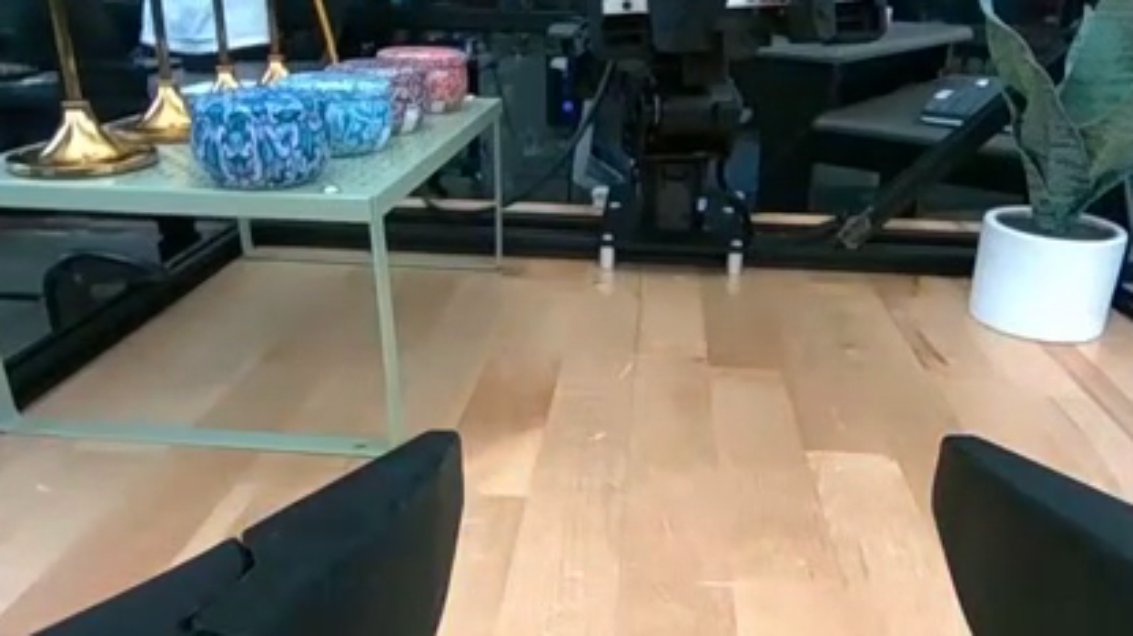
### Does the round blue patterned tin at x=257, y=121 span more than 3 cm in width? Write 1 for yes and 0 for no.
1

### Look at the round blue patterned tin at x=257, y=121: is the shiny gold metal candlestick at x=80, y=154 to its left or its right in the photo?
Left.

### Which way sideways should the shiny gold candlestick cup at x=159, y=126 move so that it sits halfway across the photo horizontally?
Right.

